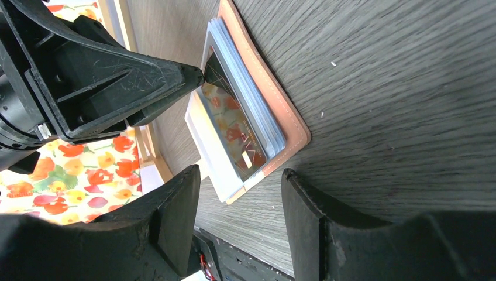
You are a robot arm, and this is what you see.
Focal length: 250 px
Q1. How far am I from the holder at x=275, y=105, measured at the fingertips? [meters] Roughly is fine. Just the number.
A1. 0.04

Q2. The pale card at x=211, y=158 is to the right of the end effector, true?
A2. No

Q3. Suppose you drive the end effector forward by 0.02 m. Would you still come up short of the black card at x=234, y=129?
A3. Yes

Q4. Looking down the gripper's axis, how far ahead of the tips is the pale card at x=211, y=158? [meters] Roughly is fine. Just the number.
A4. 0.05

